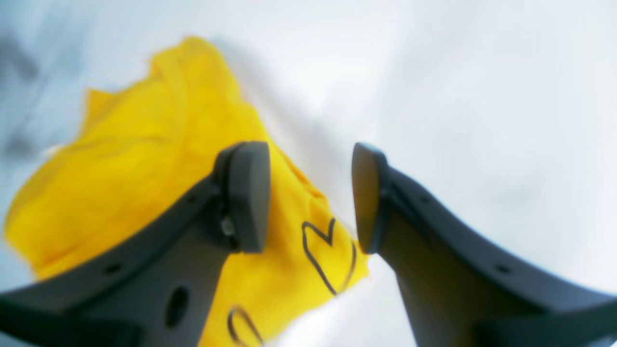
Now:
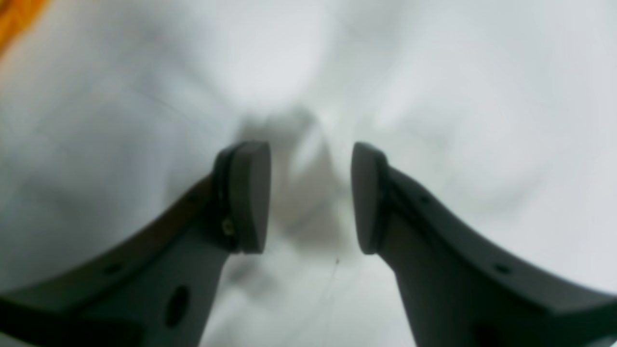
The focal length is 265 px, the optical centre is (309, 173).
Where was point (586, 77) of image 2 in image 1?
out of view
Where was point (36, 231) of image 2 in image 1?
out of view
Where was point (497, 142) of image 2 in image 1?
out of view
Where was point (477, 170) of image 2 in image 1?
out of view
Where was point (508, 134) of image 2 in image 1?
out of view
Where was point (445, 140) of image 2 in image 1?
out of view
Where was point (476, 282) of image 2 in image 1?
on the gripper
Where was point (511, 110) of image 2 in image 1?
out of view
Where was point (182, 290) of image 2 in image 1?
on the gripper
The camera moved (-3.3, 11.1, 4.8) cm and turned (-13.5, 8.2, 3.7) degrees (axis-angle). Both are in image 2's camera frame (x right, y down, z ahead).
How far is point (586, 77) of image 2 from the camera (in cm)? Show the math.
Match in image 1: out of view, so can't triangulate
Estimated depth ≈ 13.6 cm
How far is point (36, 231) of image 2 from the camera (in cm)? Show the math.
Match in image 1: out of view, so can't triangulate
Estimated depth ≈ 13.9 cm
